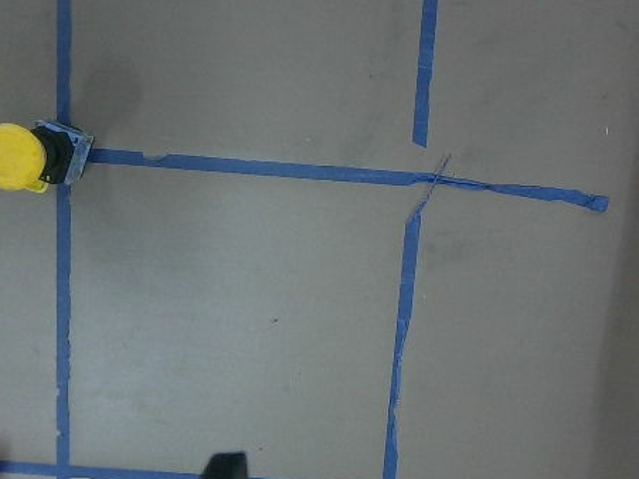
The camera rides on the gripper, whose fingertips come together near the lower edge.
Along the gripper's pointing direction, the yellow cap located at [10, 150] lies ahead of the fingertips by 8.6 inches.
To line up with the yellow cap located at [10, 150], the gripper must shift left.
